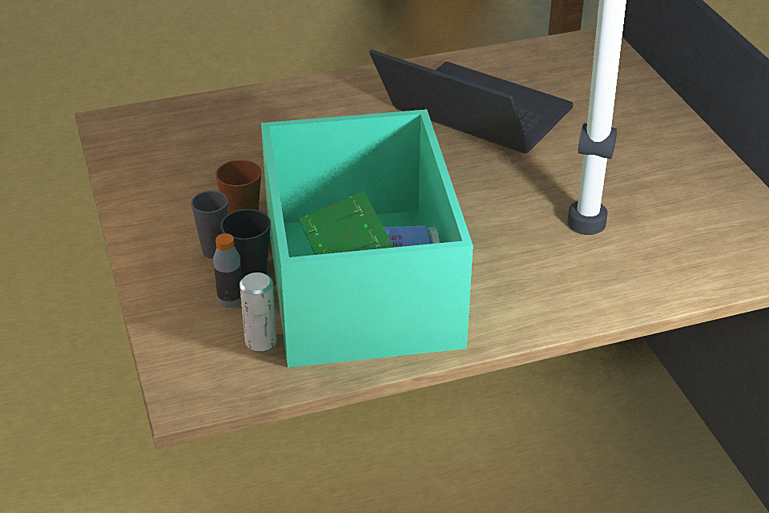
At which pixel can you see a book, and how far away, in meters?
(345,227), 2.056 meters

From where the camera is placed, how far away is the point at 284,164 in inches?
88.18

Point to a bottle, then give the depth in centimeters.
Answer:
(227, 272), 208.8 centimeters

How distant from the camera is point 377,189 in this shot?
230.7cm

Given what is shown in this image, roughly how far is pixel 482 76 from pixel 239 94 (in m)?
0.537

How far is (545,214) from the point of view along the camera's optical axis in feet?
7.710

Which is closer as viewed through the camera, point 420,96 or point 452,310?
point 452,310

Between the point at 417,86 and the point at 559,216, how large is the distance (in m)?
0.405

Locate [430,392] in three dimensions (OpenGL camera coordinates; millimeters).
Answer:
(110, -324, -2945)

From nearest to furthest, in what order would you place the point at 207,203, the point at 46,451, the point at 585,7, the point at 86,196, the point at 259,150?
the point at 207,203, the point at 259,150, the point at 46,451, the point at 86,196, the point at 585,7

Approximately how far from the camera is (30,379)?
2975mm

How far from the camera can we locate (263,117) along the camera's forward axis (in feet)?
8.572

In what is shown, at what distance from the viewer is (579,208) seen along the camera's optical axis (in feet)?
7.513

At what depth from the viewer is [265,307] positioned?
1.992 metres

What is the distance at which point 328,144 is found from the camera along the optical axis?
222.7 centimetres

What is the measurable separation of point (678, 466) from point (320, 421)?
82.0cm

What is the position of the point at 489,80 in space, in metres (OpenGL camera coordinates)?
(0.232, 0.386, -2.709)

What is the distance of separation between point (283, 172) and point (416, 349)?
0.439 meters

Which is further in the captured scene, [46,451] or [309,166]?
[46,451]
